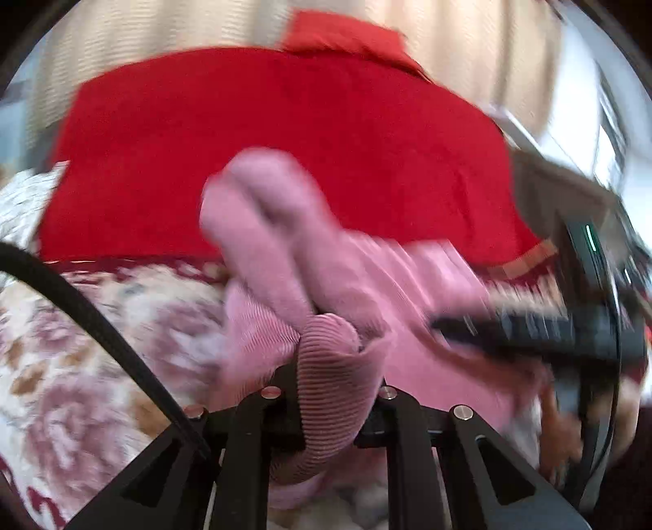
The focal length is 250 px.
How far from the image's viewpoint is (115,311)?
0.705 ft

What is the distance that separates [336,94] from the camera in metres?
0.451

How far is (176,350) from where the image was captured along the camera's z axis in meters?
0.203

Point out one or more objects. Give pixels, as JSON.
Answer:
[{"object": "black cable", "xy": [80, 309]}, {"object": "floral blanket", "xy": [80, 367]}]

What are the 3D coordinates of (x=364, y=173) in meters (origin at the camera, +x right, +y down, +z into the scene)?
(0.081, -0.214, 0.469)

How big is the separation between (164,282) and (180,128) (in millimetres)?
334

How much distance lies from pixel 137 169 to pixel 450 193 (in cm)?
68.0

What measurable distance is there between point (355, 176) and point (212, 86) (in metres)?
0.386

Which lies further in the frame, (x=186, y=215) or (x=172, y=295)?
(x=186, y=215)

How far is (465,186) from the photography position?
52.7cm

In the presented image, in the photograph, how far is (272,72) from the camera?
0.416 m

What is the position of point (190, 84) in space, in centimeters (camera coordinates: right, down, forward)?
(-30.2, -44.0, 37.1)

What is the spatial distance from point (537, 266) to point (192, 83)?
0.988 m

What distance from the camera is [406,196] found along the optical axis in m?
0.485

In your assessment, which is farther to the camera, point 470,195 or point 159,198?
point 470,195

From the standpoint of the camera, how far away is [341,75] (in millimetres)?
450

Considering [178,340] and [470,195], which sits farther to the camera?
[470,195]

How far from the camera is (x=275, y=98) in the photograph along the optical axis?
422 millimetres
